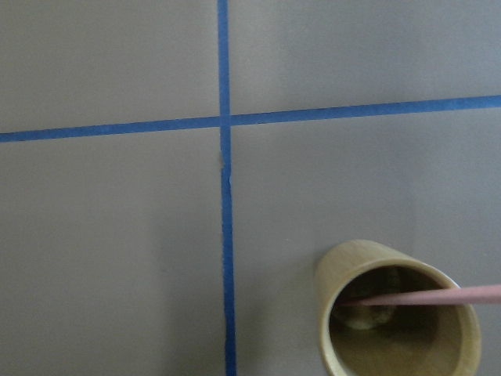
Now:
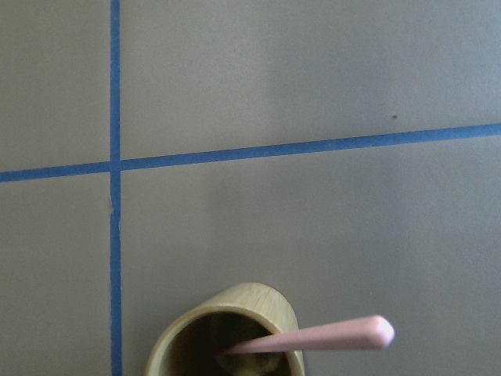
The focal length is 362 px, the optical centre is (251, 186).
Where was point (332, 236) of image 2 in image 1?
[447, 197]
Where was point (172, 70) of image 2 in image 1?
[283, 23]
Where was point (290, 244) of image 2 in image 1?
[403, 204]
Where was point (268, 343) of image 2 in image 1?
[439, 297]
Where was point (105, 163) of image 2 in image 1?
[215, 118]
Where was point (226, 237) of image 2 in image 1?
[338, 195]
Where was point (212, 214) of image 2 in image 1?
[324, 172]
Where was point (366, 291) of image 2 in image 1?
[480, 252]
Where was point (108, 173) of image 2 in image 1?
[218, 128]
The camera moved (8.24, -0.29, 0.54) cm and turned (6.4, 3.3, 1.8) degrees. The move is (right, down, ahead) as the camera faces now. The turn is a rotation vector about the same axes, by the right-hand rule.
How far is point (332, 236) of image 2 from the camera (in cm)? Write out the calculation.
Same point in image 1: (447, 197)
Lens distortion: small
With the camera's turn undone = (447, 197) rotated by (-6.4, -3.3, -1.8) degrees = (423, 231)
Shift in x = 423 - 332 = 91 px
Pixels from centre = 423 - 251 = 172 px
Depth = (focal length * move right - pixels from centre * move ahead) / shift = (362 * 8.24 - 172 * 0.54) / 91 = (2982.88 - 92.88) / 91 = 2890 / 91 = 31.8 cm
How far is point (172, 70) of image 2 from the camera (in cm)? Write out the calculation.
Same point in image 1: (283, 23)
Lens distortion: small
With the camera's turn undone = (283, 23) rotated by (-6.4, -3.3, -1.8) degrees = (257, 69)
Shift in x = 257 - 172 = 85 px
Pixels from centre = 257 - 251 = 6 px
Depth = (focal length * move right - pixels from centre * move ahead) / shift = (362 * 8.24 - 6 * 0.54) / 85 = (2982.88 - 3.24) / 85 = 2979.64 / 85 = 35.1 cm
